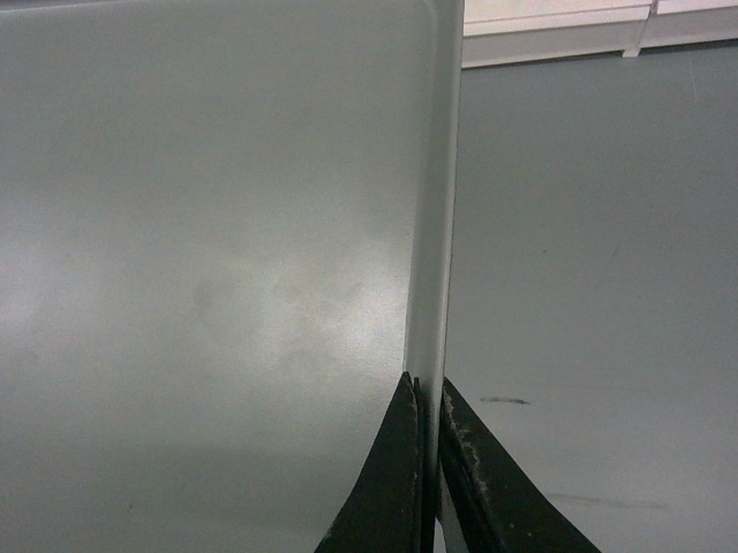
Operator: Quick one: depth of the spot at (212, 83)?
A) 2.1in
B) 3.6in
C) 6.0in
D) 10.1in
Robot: C)
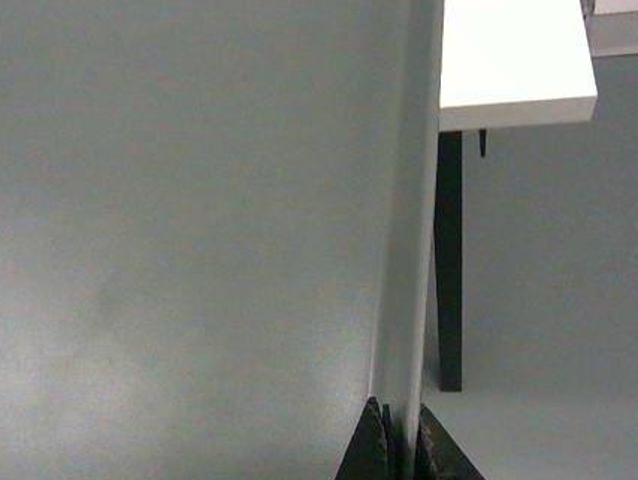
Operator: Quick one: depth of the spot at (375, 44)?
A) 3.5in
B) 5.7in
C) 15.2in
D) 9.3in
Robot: B)
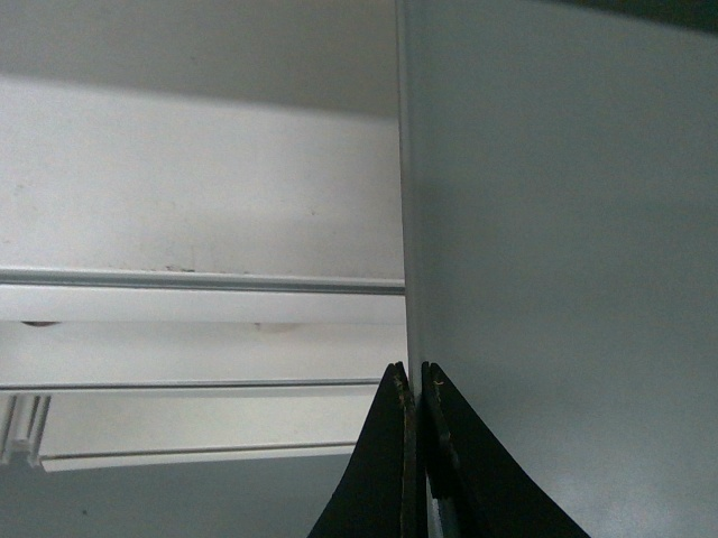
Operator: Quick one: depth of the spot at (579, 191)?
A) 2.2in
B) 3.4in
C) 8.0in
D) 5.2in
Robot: D)
